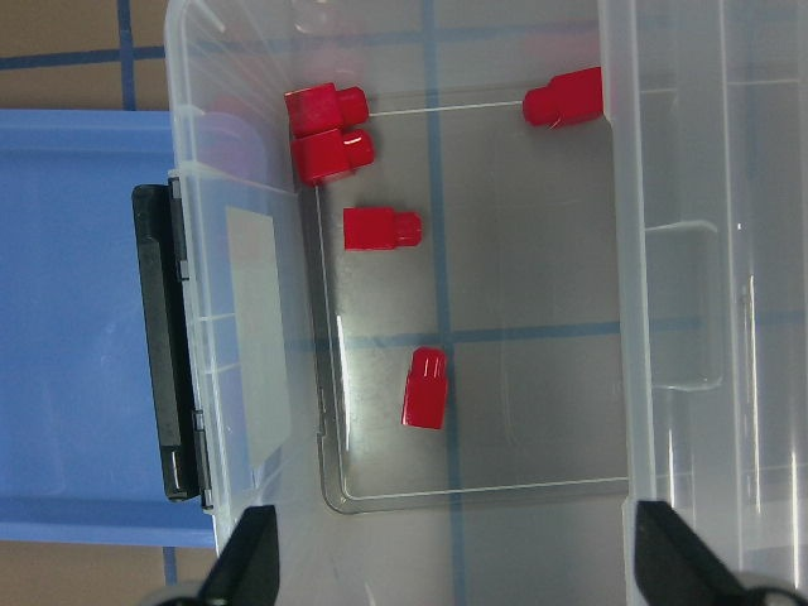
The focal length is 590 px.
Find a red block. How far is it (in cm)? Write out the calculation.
Position in the image: (424, 386)
Edges: (421, 427), (433, 347)
Size in the image = √((433 − 421)² + (427 − 347)²) = 81 px
Actual size ≈ 6.1 cm
Distance from the camera = focal length × actual size / size in the image = 590 × 6.1 / 81 = 44.4 cm
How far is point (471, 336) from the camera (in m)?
0.470
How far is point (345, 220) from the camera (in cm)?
42.7
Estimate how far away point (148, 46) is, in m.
0.458
